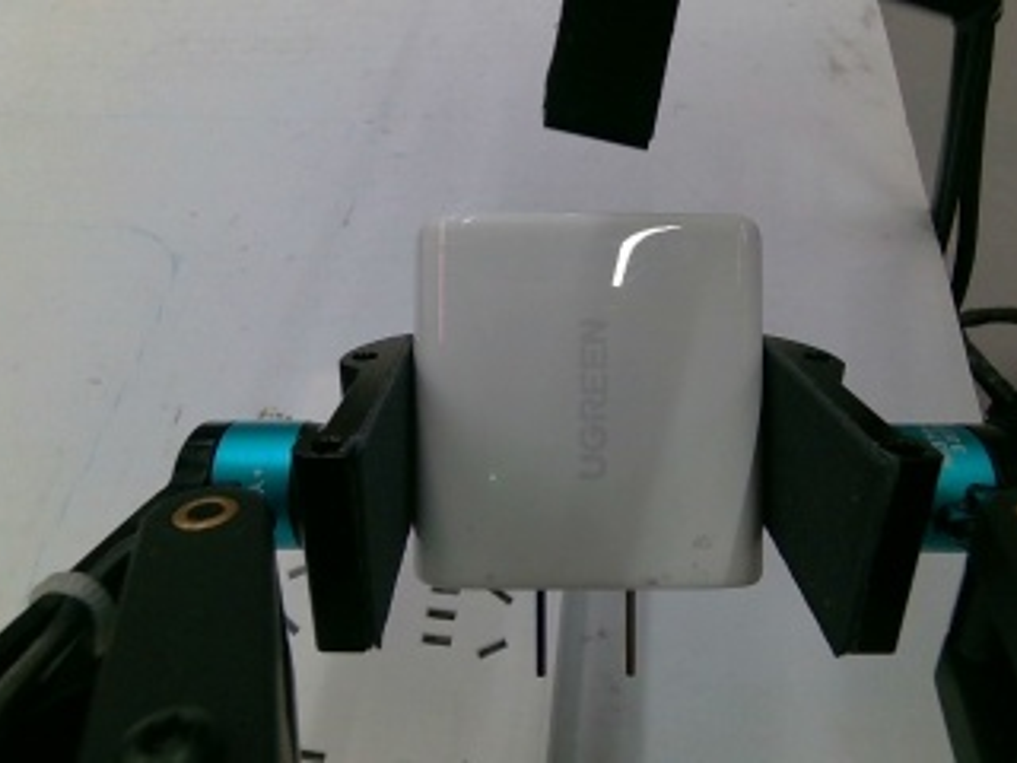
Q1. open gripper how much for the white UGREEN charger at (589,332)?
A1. 4.1 cm

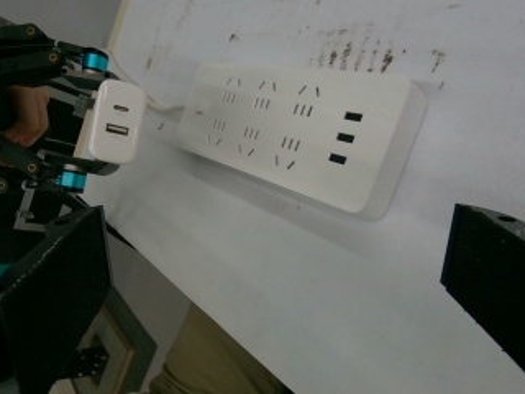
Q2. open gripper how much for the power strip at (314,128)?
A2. 8.3 cm

